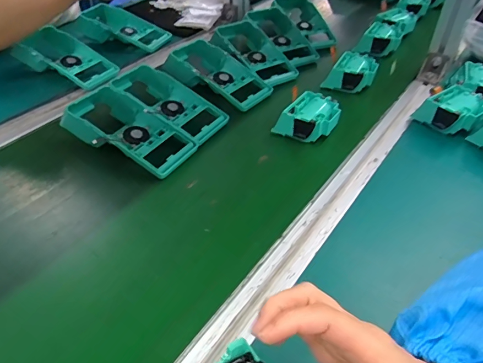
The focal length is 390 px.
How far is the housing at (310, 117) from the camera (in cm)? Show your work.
Edge pixels: (283, 110), (336, 125)
Real size ≈ 7.8 cm
Size in the image = sqrt((336 - 283)^2 + (125 - 110)^2) = 55 px
Distance = focal length * real size / size in the image = 390 * 7.8 / 55 = 55.3 cm
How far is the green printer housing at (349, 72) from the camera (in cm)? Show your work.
Edge pixels: (320, 86), (378, 64)
Real size ≈ 10.8 cm
Size in the image = sqrt((378 - 320)^2 + (86 - 64)^2) = 62 px
Distance = focal length * real size / size in the image = 390 * 10.8 / 62 = 67.9 cm
